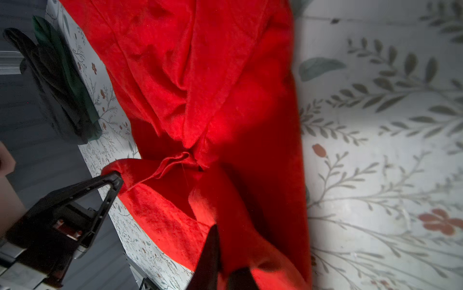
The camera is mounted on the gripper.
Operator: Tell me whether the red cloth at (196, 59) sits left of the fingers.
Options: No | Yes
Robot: Yes
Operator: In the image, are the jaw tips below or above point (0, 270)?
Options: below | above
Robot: above
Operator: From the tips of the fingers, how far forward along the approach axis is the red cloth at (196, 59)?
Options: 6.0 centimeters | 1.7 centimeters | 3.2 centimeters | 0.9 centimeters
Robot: 6.0 centimeters
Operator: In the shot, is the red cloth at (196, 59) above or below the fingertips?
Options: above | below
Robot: above
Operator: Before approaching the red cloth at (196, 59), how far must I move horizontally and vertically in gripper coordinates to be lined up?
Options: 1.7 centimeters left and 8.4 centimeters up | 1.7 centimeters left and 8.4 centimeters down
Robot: 1.7 centimeters left and 8.4 centimeters up
